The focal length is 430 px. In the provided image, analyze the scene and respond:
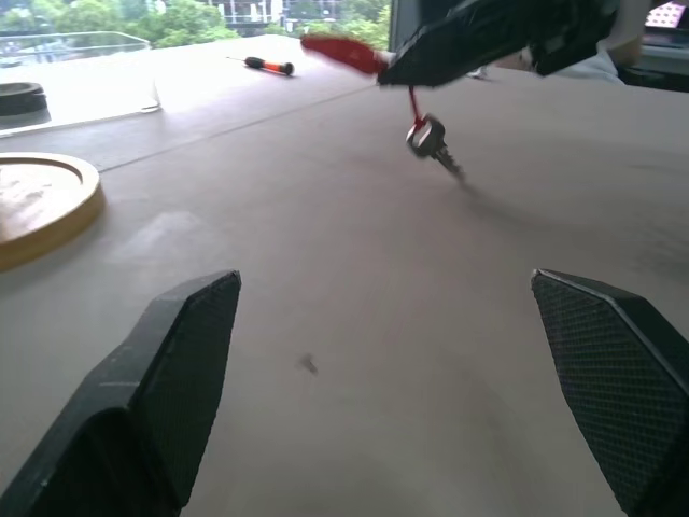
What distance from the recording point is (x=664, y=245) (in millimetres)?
249

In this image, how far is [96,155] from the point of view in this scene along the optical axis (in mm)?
344

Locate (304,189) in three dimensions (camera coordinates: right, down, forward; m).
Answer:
(-0.029, -0.050, 0.302)

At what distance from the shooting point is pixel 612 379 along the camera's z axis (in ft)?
0.239

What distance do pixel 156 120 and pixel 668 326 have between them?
1.517 feet

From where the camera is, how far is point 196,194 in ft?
0.954

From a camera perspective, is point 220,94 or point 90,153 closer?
point 90,153

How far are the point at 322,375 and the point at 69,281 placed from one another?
0.462 ft

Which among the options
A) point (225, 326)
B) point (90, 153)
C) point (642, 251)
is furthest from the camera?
point (90, 153)

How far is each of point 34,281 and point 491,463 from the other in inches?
8.63

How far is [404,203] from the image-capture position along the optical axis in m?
0.284

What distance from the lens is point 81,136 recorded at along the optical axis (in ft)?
1.258

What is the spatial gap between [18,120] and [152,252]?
29.1 centimetres

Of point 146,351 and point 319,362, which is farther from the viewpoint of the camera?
point 319,362

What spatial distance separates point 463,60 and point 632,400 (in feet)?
0.691

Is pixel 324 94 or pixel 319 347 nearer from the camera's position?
pixel 319 347

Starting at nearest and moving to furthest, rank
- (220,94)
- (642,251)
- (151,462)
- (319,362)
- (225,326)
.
(151,462), (225,326), (319,362), (642,251), (220,94)

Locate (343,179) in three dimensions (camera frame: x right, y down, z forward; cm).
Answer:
(-0.1, -6.0, 31.6)

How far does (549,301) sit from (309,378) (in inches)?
3.63

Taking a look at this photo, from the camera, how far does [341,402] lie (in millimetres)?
148

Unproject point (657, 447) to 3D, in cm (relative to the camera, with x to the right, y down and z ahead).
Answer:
(4.6, 2.8, 6.2)

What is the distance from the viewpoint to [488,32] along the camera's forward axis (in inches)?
8.64

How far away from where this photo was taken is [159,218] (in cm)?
26.3
